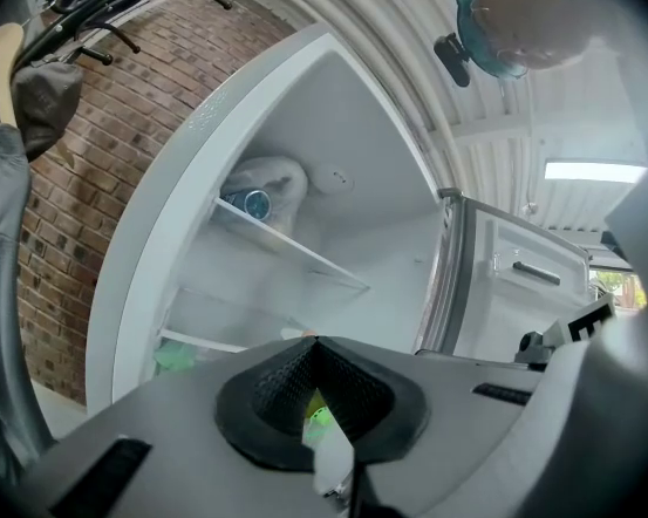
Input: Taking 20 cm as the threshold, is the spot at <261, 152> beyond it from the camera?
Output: Yep.
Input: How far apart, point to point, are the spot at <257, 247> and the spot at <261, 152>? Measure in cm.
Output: 27.1 cm.
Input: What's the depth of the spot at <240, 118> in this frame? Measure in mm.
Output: 90 mm.
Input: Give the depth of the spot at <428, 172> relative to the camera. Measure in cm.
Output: 30.2 cm.
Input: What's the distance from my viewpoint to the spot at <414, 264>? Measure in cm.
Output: 39.5 cm.
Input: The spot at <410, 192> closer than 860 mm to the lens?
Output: Yep.
